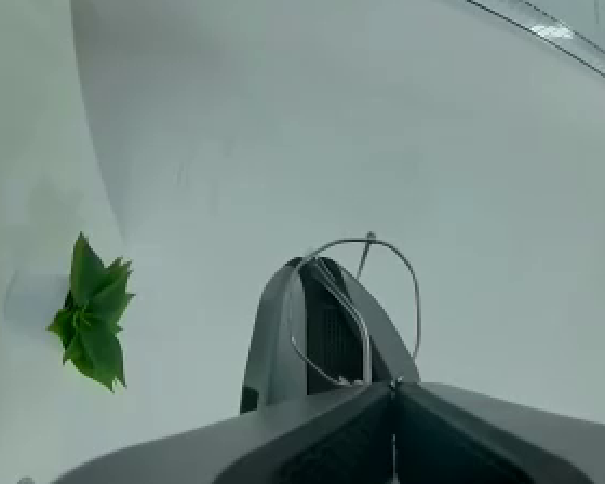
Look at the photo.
[request] is the camera less than 460 millimeters away from the surface at <197, 130>
[reply] no
[request] What is the depth value of the surface at <487, 331>?
[reply] I'd estimate 755 millimeters.
[request] Please compute the straight-line distance between the surface at <556, 24> and the surface at <601, 156>.
[reply] Somewhere around 533 millimeters.
[request] Depth estimate for the surface at <176, 106>, please.
[reply] It's 676 millimeters away.
[request] Which one is deeper in the image, the surface at <320, 227> or the surface at <489, 22>?
[reply] That would be the surface at <320, 227>.
[request] Estimate how far from the lens the surface at <601, 156> is.
[reply] I'd estimate 684 millimeters.
